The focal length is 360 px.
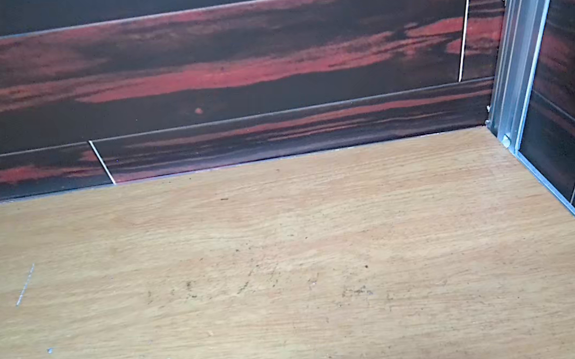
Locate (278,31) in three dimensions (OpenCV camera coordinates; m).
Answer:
(-0.005, -0.147, 0.420)

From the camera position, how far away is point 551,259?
0.825 feet

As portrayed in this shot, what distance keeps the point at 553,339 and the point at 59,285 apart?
15.39 inches

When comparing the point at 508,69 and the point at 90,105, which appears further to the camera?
the point at 90,105

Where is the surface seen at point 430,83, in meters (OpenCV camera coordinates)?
(0.179, -0.110, 0.443)

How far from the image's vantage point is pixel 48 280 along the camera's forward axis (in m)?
0.350

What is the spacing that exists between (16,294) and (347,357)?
296 mm

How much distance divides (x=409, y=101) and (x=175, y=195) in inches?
11.80

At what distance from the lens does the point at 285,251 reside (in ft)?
1.040

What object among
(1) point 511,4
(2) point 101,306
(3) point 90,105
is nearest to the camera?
(2) point 101,306

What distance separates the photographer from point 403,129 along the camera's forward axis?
470 mm

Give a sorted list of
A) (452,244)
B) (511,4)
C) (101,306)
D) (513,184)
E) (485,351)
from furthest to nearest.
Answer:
(511,4), (513,184), (101,306), (452,244), (485,351)

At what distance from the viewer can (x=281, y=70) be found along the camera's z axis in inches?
17.34

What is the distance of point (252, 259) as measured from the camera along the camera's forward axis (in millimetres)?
316

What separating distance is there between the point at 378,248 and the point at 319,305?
73 mm

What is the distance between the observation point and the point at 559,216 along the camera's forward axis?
0.954 ft

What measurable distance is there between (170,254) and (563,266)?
332 millimetres

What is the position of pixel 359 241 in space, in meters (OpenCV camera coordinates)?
(0.065, 0.051, 0.309)

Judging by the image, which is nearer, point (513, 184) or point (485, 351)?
point (485, 351)

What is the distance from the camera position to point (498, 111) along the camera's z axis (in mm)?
436

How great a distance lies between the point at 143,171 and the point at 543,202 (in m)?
0.471

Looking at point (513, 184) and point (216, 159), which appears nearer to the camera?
point (513, 184)

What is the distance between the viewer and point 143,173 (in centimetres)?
51.3
